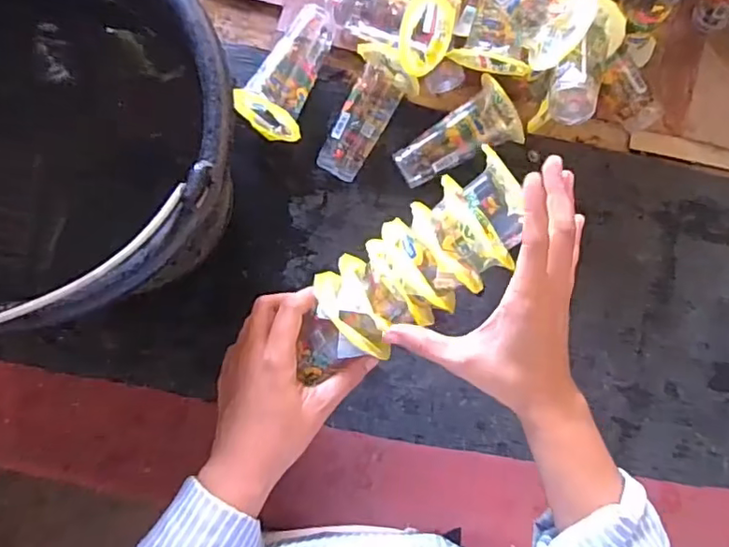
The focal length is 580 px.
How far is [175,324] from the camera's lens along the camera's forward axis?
0.579 m

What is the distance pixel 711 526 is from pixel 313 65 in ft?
1.988

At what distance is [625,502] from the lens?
0.340 m

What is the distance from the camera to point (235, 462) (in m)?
0.375

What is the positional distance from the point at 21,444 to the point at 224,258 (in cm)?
24.4

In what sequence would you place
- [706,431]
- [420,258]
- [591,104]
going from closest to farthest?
1. [420,258]
2. [591,104]
3. [706,431]

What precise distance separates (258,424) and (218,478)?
0.132 ft

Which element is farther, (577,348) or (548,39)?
(577,348)

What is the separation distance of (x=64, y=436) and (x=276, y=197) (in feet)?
0.965

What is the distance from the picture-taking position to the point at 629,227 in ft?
1.898

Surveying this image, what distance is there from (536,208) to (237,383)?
224 millimetres

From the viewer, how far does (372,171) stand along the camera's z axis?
1.939 ft

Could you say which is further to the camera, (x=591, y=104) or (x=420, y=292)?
(x=591, y=104)

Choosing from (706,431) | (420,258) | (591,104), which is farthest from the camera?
(706,431)

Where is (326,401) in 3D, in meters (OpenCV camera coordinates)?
(-0.025, 0.086, 0.394)

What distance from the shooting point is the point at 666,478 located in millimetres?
555

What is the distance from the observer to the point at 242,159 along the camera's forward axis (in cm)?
57.4

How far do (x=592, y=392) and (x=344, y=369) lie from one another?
0.980 ft

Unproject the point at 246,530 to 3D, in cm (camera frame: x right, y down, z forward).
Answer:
(-7.2, 15.8, 36.4)

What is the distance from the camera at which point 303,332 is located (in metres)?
0.405

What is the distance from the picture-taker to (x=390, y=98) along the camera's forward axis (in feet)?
1.834

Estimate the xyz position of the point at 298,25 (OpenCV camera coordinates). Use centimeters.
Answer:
(-6.2, -23.7, 55.7)
